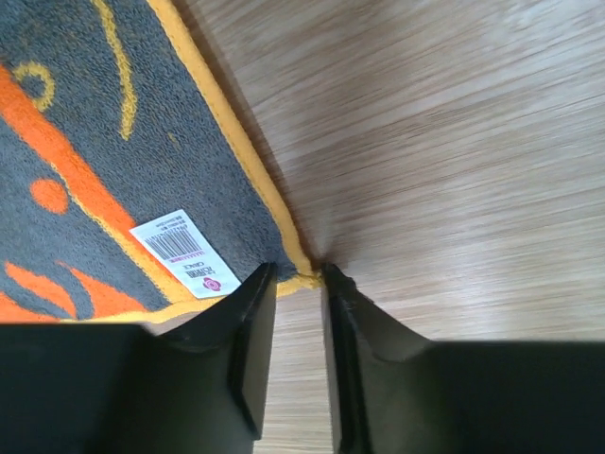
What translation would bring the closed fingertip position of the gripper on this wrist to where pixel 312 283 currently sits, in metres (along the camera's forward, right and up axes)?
(0.005, 0.006, -0.006)

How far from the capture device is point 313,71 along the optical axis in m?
0.101

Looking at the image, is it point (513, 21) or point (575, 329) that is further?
point (575, 329)

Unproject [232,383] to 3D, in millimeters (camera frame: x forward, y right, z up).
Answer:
(71, -14, -30)

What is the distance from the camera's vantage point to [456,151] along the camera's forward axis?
0.351ft

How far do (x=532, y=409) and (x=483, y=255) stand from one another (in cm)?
10.8

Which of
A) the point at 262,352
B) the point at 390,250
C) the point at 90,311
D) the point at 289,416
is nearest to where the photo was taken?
the point at 262,352

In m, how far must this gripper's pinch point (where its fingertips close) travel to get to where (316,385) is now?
0.100

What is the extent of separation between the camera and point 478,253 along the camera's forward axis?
0.423 ft

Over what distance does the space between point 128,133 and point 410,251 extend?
0.353ft

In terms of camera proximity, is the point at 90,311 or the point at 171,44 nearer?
the point at 171,44

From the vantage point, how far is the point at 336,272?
12.9 centimetres

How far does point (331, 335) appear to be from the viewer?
12.1cm

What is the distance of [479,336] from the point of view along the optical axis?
0.157 meters

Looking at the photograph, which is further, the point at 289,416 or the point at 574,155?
the point at 289,416

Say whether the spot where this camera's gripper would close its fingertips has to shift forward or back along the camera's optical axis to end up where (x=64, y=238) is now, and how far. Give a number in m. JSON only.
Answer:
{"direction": "forward", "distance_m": 0.023}

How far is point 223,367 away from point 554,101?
0.328 ft

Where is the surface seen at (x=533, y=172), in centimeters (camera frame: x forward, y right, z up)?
(10.6, 6.6, 1.6)

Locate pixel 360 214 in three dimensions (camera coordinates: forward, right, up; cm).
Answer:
(12.8, 2.0, 0.4)

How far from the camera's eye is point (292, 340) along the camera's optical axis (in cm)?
18.9

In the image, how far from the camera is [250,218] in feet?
0.458

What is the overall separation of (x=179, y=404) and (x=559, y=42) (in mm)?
107

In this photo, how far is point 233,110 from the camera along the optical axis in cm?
11.3

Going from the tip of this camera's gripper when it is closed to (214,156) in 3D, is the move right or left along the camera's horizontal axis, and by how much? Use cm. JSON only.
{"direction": "left", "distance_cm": 2.8}

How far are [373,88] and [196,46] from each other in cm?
5.1

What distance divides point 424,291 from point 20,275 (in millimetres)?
211

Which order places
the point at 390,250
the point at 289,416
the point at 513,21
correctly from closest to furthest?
the point at 513,21 → the point at 390,250 → the point at 289,416
